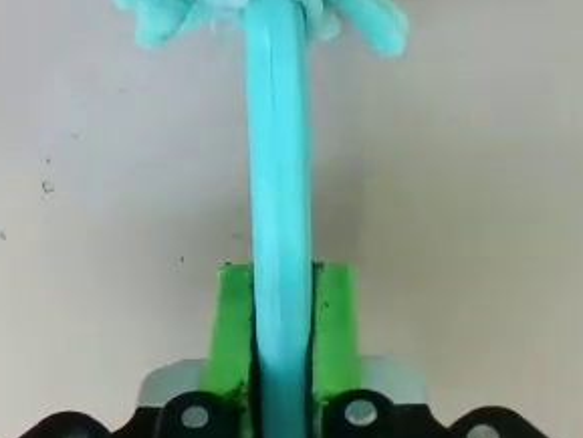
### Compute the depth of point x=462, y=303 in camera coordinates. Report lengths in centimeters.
about 26 cm

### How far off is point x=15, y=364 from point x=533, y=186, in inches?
about 8 in

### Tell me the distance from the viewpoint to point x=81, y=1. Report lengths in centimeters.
about 23 cm

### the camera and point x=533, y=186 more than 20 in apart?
no

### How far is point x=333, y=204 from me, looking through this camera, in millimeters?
about 246 mm

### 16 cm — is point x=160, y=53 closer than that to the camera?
no

